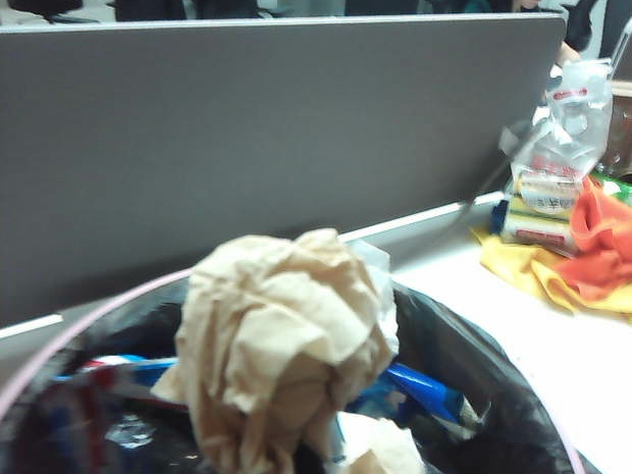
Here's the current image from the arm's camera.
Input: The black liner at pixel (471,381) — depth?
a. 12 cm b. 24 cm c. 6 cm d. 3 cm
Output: b.
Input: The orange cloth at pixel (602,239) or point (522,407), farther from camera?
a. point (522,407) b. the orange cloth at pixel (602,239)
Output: b.
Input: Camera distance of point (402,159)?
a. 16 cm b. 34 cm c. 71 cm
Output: c.
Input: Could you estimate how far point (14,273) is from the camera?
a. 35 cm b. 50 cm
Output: b.
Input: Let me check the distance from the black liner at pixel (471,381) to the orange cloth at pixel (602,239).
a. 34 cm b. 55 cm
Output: b.
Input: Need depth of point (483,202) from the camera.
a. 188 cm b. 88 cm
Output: b.
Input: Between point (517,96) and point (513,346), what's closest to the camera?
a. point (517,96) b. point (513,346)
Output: b.
